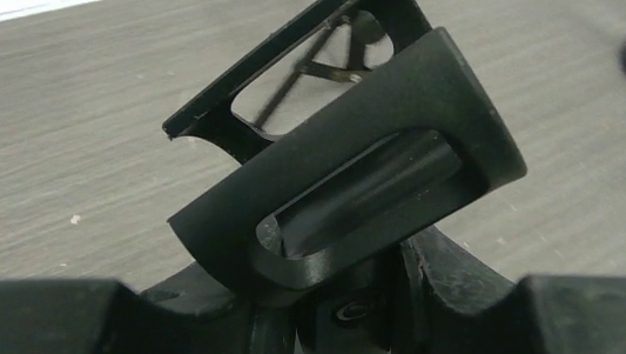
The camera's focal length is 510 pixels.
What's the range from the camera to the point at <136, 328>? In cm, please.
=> 4.2 cm.
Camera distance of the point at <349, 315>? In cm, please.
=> 10.5 cm.
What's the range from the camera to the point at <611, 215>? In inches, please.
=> 11.9 in.
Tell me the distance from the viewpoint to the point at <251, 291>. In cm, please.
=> 7.6 cm.
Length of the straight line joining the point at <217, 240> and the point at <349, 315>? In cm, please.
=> 4.2 cm.
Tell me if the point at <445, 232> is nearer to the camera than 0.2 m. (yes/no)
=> No.
